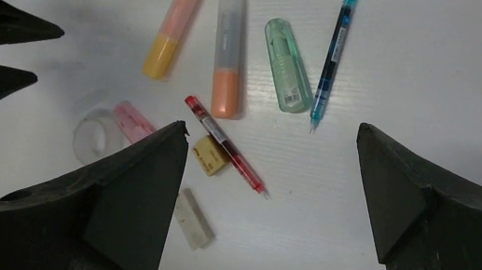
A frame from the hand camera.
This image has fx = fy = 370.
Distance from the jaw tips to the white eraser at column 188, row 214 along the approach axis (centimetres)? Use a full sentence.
The along-axis distance from the fingertips to the white eraser at column 188, row 214 works out to 4 centimetres.
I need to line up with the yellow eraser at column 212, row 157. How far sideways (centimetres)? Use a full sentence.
The left/right displacement of the yellow eraser at column 212, row 157 relative to the tool tip is 6 centimetres to the left.
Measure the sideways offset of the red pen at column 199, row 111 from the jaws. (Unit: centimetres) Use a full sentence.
The lateral offset of the red pen at column 199, row 111 from the gripper fingertips is 8 centimetres to the left.
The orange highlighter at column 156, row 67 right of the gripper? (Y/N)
N.
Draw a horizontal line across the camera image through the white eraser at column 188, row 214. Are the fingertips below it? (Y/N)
N.
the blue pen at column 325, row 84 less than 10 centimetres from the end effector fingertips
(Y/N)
N.
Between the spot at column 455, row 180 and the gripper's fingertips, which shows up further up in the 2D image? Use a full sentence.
The gripper's fingertips are further up in the 2D image.
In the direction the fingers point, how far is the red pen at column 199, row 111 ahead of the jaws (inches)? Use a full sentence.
The remaining forward travel before the fingers are even with the red pen at column 199, row 111 is 5 inches.
